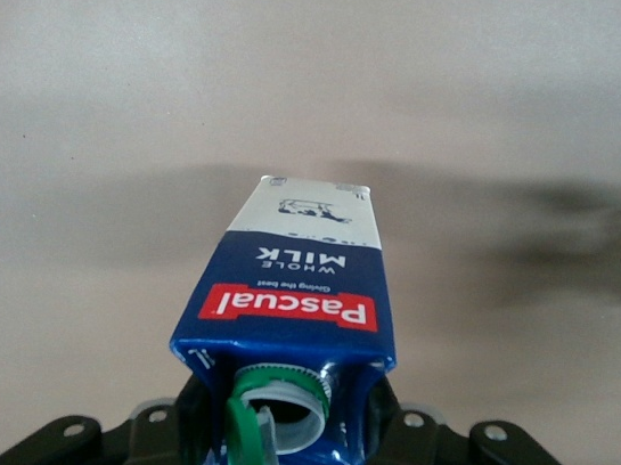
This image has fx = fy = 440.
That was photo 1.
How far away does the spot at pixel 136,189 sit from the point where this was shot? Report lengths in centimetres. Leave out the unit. 44.7
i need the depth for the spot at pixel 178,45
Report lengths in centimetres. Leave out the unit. 39.6
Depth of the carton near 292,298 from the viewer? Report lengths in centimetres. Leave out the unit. 14.9
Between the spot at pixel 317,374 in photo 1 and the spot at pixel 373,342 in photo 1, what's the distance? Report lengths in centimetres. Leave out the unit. 1.9
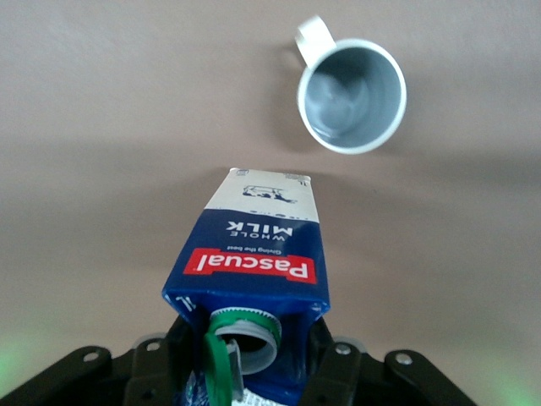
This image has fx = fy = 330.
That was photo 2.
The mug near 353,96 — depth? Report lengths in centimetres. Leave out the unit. 33.4
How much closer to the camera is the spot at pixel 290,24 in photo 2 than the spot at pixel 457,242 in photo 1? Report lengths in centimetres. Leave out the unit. 13.3
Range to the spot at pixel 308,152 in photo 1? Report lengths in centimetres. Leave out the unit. 42.6
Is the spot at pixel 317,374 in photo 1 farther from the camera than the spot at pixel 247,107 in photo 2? no
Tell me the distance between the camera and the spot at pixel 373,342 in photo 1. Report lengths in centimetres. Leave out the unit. 13.3
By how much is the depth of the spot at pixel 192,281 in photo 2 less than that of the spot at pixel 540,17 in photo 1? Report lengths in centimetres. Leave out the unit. 24.5
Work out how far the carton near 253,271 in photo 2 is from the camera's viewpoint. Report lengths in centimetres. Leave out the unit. 14.0
